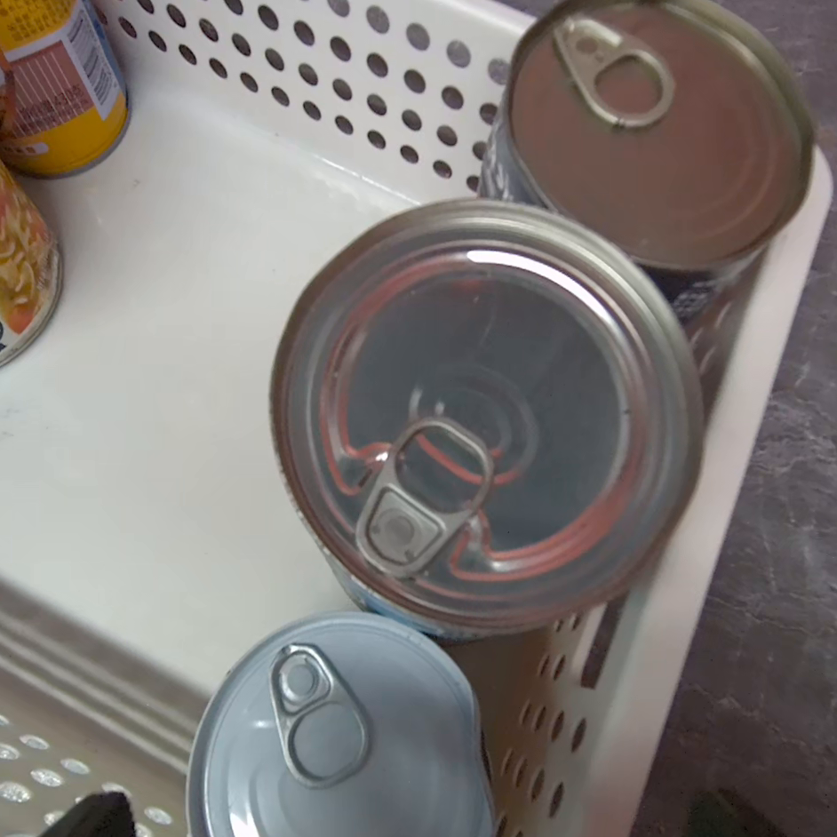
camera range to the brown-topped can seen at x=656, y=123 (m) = 0.142
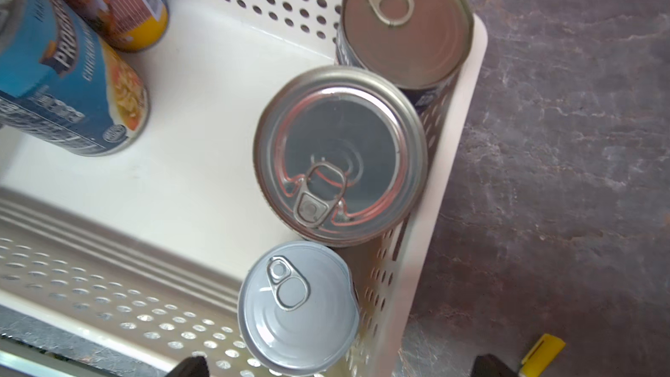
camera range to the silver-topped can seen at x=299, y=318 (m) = 0.175
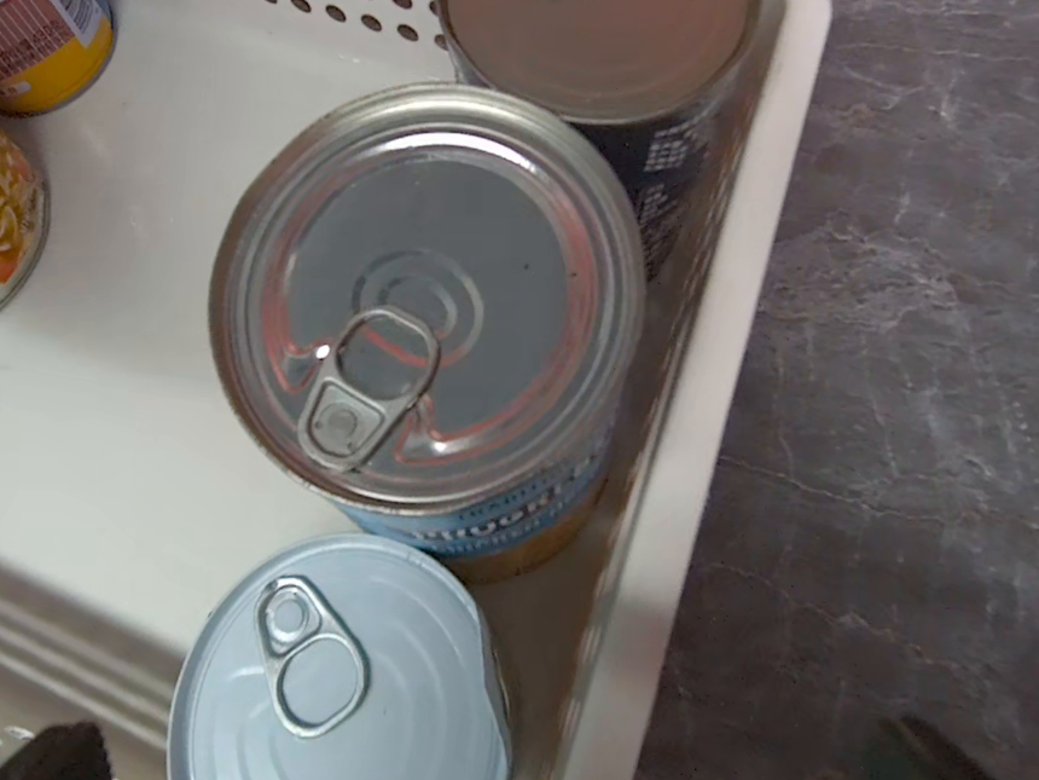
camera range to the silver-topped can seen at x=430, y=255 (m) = 0.165
